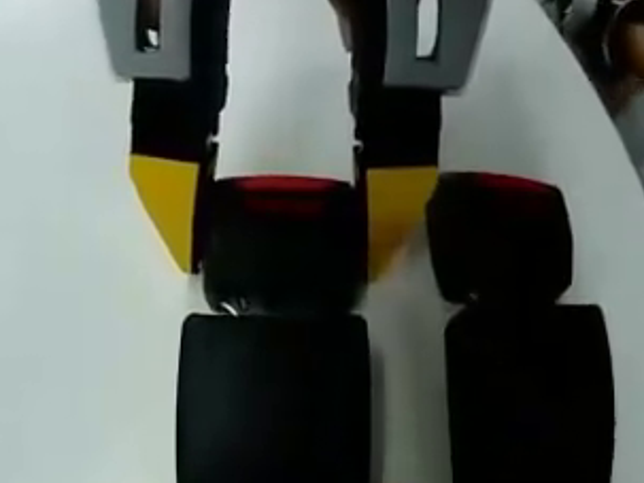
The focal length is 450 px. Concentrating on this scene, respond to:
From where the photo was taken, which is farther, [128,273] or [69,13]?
[69,13]

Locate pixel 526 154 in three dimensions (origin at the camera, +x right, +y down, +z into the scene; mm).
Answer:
(103, -45, 207)

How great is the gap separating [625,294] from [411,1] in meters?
0.157

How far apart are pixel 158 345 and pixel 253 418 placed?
2.21 inches

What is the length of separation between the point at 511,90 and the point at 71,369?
257 mm

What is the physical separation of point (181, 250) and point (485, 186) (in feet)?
0.356

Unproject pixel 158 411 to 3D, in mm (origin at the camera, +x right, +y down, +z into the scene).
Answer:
(-52, 55, 131)

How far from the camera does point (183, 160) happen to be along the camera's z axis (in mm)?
128

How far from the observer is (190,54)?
4.39 inches

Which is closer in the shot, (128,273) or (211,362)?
(211,362)

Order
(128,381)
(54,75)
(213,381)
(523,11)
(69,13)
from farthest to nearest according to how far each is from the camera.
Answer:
1. (523,11)
2. (69,13)
3. (54,75)
4. (128,381)
5. (213,381)

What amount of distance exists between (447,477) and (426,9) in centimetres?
27.6

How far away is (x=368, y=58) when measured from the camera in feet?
0.389

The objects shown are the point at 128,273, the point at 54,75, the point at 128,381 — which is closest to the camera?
the point at 128,381

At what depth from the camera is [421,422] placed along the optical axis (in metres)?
0.137

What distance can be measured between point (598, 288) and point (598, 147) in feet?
0.313

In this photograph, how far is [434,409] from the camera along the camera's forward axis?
0.457 feet

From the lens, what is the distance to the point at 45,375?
132 millimetres

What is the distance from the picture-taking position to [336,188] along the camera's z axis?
151 millimetres

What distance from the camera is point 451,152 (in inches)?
7.92

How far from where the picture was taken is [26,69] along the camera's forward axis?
22.2cm

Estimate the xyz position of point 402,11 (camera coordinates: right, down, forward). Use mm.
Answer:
(22, -60, 106)

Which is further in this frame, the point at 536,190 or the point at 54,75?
the point at 54,75
